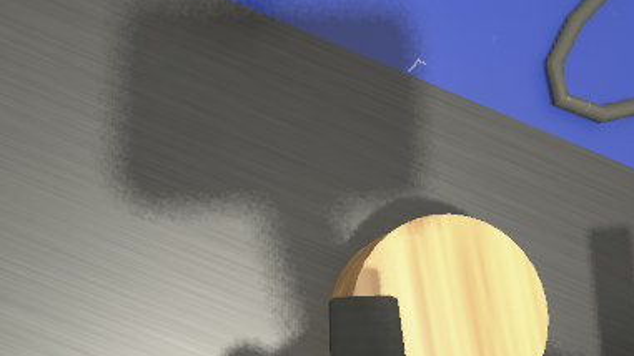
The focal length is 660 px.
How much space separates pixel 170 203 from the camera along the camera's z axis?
131 millimetres

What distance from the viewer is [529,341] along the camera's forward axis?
0.363ft

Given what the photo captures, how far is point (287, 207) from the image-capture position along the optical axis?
0.440 feet

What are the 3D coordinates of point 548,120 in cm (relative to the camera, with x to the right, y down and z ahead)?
(5.1, -1.3, 14.8)

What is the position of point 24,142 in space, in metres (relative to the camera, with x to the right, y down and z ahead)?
(-0.057, -0.007, 0.130)

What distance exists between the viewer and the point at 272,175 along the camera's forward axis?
135 mm

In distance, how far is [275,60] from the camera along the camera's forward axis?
0.141 meters

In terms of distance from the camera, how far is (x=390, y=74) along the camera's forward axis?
0.143m

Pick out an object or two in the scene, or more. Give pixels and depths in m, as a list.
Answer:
- cylinder [456,311]: 0.110 m

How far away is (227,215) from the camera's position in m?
0.132

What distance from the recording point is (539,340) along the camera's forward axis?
0.364ft
